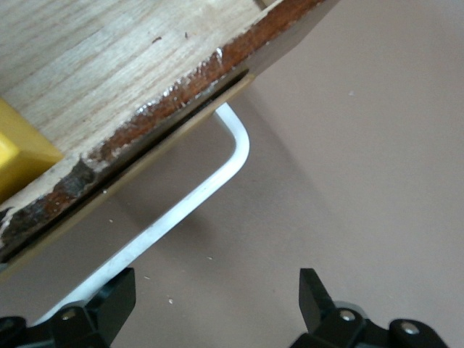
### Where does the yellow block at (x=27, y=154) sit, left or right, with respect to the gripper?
left

